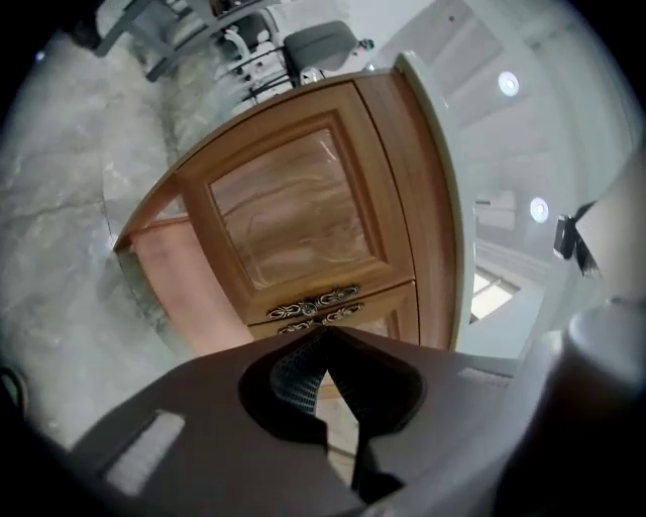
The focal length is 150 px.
From where this photo was taken, how far away is the spot at (425, 169)? Reply in plain English.
Its depth is about 15.2cm.
Tell me the distance from the viewpoint to the spot at (258, 164). Reply in plain English.
About 16.6cm.
Estimate, in the real 3D scene, the distance from the spot at (413, 340) to the spot at (431, 312). Reply in plain English.
Straight line: 6.7cm.
Please determine how far apart the spot at (457, 244) and the spot at (425, 169) are. Reply in plain English.
Best guess: 11.1cm.
Where along the depth axis is the spot at (450, 177), counting from the camera? Reply in plain English.
I'd estimate 14.4cm.
Do you think the spot at (457, 244) or the spot at (413, 340) is closer to the camera? Reply in plain English.
The spot at (457, 244), I think.
